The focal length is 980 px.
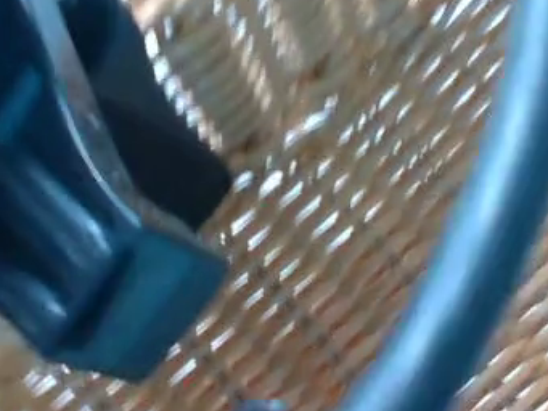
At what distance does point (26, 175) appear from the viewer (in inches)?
5.58

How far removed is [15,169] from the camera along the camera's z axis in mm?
142

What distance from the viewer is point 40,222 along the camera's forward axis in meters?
0.143

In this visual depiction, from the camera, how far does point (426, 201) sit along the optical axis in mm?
314

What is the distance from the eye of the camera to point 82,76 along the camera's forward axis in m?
0.140
